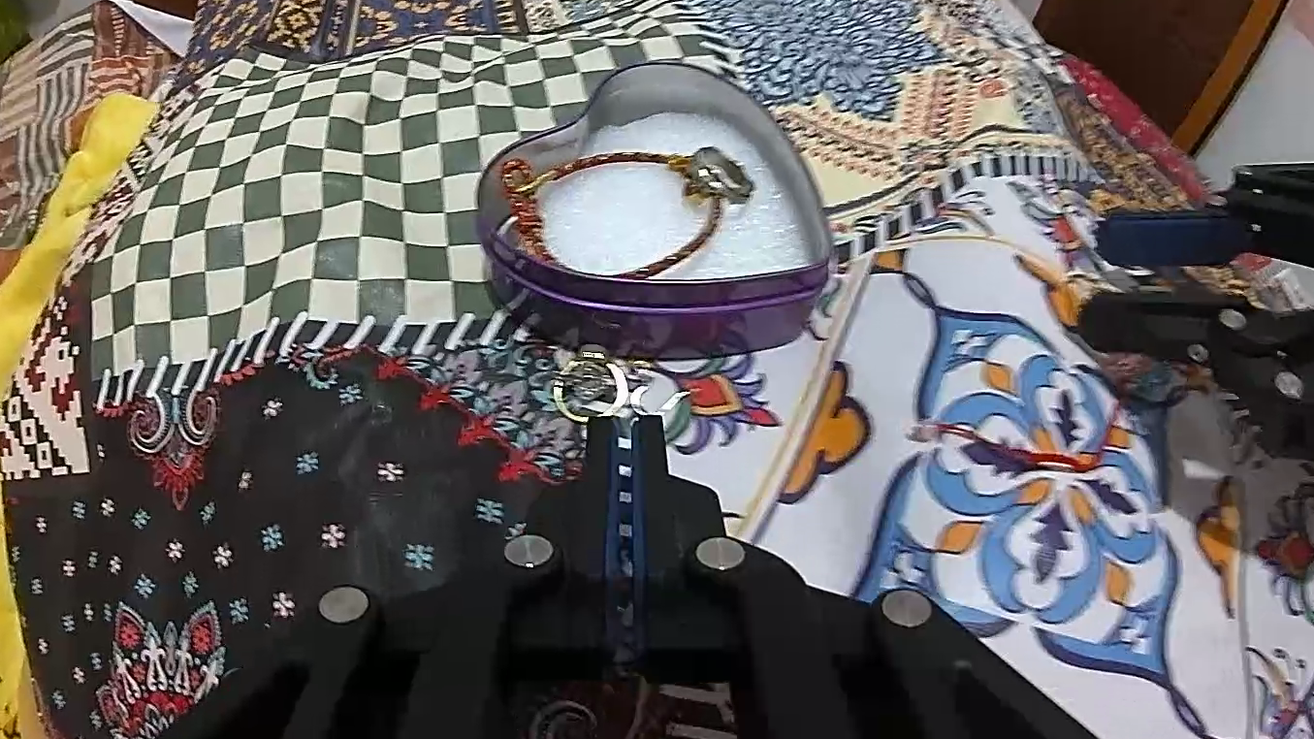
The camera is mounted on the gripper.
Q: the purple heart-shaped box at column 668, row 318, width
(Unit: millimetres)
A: roughly 97 millimetres
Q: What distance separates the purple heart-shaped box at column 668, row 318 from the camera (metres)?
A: roughly 0.156 metres
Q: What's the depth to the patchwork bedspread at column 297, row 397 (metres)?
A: roughly 0.145 metres
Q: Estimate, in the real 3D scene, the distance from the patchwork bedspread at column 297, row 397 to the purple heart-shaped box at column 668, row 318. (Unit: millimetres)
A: roughly 105 millimetres
